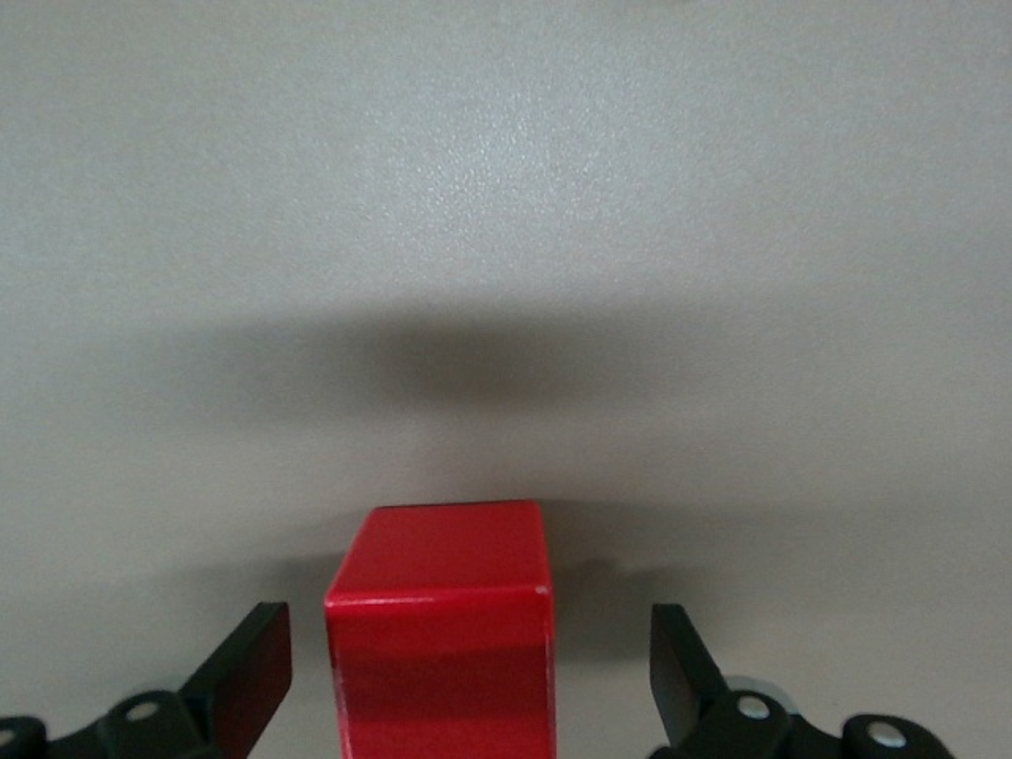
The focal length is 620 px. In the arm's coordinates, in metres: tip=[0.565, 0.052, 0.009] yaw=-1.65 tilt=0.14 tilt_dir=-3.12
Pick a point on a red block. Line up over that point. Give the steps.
Red block: at (440, 625)
Spot straight below the gripper: (472, 618)
Gap right in the image ≈ -0.004 m
Gap up in the image ≈ 0.019 m
Image right, in the arm's axes = (cos(yaw), sin(yaw)) = (cos(-1.65), sin(-1.65)) = (-0.079, -0.997)
Image up, in the arm's axes = (-sin(yaw), cos(yaw)) = (0.997, -0.079)
Move = gap right × image right + gap up × image up = -0.004 × (-0.079, -0.997) + 0.019 × (0.997, -0.079) = (0.019, 0.002) m
Goal = tip + move = (0.565, 0.052) + (0.019, 0.002) = (0.584, 0.054) m
Length of the move = √(0.019² + 0.002²) = 0.019 m
Lined up before the move (within 0.02 m)? 0.019 < 0.02, so yes
